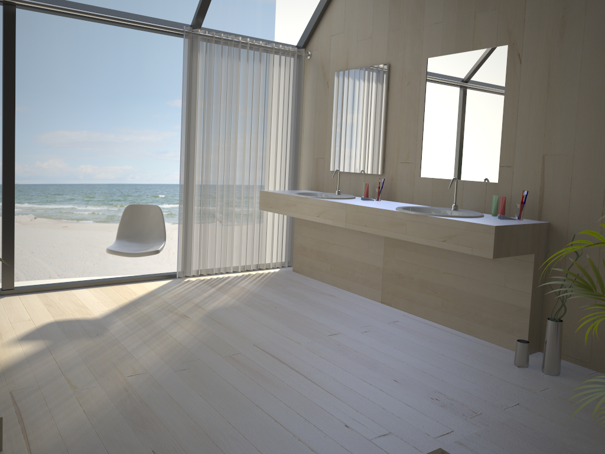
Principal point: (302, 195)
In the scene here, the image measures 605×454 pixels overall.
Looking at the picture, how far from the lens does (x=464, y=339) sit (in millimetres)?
3275

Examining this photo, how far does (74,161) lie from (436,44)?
38.8ft

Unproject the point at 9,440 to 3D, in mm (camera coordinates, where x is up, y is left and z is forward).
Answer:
(-900, 1078, 1926)

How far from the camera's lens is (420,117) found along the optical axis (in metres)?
3.85

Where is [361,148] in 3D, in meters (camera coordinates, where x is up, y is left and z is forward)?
(0.39, -0.49, 4.34)

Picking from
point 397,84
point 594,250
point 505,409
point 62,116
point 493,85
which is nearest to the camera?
point 505,409

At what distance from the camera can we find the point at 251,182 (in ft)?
15.6

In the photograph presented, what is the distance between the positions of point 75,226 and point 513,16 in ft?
41.7

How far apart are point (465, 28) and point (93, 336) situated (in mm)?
3057

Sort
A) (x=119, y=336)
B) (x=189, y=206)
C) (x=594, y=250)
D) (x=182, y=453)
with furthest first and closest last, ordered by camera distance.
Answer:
(x=189, y=206)
(x=119, y=336)
(x=594, y=250)
(x=182, y=453)

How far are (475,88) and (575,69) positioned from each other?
0.66m

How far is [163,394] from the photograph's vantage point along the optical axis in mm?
2342

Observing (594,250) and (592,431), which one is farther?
(594,250)

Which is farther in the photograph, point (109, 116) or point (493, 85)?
point (109, 116)

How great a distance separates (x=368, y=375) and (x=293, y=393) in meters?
0.45

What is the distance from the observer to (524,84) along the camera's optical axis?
3180 mm

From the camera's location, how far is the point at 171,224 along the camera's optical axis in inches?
571

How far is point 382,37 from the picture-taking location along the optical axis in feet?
13.7

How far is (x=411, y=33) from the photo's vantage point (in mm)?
3923

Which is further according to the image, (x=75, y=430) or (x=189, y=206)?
(x=189, y=206)

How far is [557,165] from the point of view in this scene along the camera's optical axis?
3.01 m

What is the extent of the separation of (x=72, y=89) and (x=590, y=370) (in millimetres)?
13270

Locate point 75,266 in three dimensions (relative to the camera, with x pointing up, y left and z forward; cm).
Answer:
(-184, 591, 1364)
